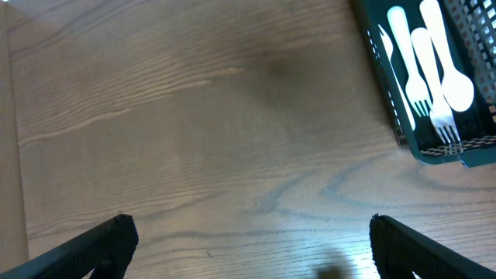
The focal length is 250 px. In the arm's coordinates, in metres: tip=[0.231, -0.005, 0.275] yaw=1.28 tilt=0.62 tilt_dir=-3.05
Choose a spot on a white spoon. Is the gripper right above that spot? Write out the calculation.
White spoon: pixel (457, 84)
Where the gripper would land: (298, 183)
Gap right in the picture ≈ 0.207 m
Gap up in the picture ≈ 0.133 m
Picture right, in the arm's axes = (cos(yaw), sin(yaw)) = (cos(1.28), sin(1.28)) = (0.287, 0.958)
Picture up, in the arm's axes = (-sin(yaw), cos(yaw)) = (-0.958, 0.287)
Move = gap right × picture right + gap up × picture up = 0.207 × (0.287, 0.958) + 0.133 × (-0.958, 0.287) = (-0.068, 0.236) m
Target = tip + move = (0.231, -0.005) + (-0.068, 0.236) = (0.163, 0.231) m
Length of the move = √((-0.068)² + 0.236²) = 0.246 m
Lined up (within 0.02 m)? 0.246 ≥ 0.02, so no
